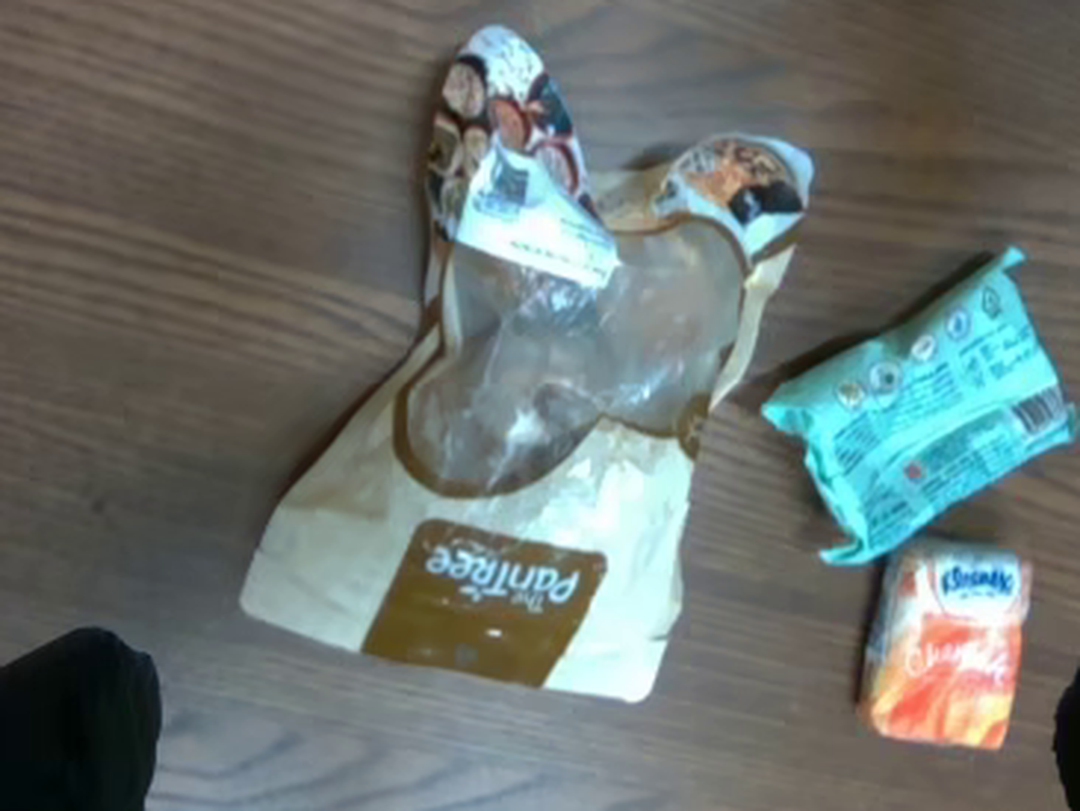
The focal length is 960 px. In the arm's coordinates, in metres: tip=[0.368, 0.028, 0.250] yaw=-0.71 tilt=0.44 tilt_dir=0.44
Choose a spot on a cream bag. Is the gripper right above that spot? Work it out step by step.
Cream bag: pixel (467, 552)
Where the gripper would land: (467, 418)
Gap right in the picture ≈ 0.000 m
Gap up in the picture ≈ -0.044 m
Picture right, in the arm's axes = (cos(yaw), sin(yaw)) = (cos(-0.71), sin(-0.71)) = (0.758, -0.652)
Picture up, in the arm's axes = (-sin(yaw), cos(yaw)) = (0.652, 0.758)
Move = gap right · picture right + gap up · picture up = 0.000 · (0.758, -0.652) + (-0.044) · (0.652, 0.758) = (-0.029, -0.033) m
Goal = tip + move = (0.368, 0.028) + (-0.029, -0.033) = (0.339, -0.005) m
Length of the move = √((-0.029)² + (-0.033)²) = 0.044 m
Lined up (within 0.02 m)? 0.044 ≥ 0.02, so no
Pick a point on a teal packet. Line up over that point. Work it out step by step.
Teal packet: pixel (933, 405)
Where the gripper would land: (467, 418)
Gap right in the picture ≈ 0.170 m
Gap up in the picture ≈ 0.000 m
Picture right, in the arm's axes = (cos(yaw), sin(yaw)) = (cos(-0.71), sin(-0.71)) = (0.758, -0.652)
Picture up, in the arm's axes = (-sin(yaw), cos(yaw)) = (0.652, 0.758)
Move = gap right · picture right + gap up · picture up = 0.170 · (0.758, -0.652) + 0.000 · (0.652, 0.758) = (0.129, -0.111) m
Goal = tip + move = (0.368, 0.028) + (0.129, -0.111) = (0.497, -0.083) m
Length of the move = √(0.129² + (-0.111)²) = 0.170 m
Lined up before moving (within 0.02 m)? 0.170 ≥ 0.02, so no
